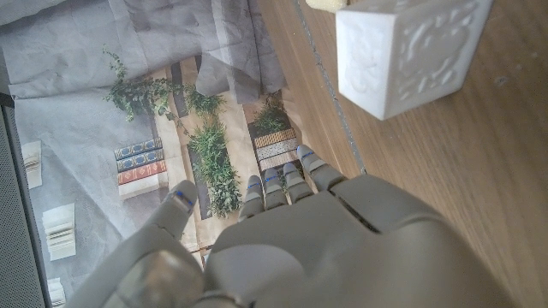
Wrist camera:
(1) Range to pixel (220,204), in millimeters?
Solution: 547 millimeters
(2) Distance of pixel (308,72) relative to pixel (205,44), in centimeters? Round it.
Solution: 43 centimeters
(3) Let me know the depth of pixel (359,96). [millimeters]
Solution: 134 millimeters
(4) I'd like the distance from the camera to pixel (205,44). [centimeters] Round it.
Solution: 63 centimeters
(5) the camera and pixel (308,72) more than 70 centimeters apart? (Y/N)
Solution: N
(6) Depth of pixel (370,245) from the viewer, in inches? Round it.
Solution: 2 inches
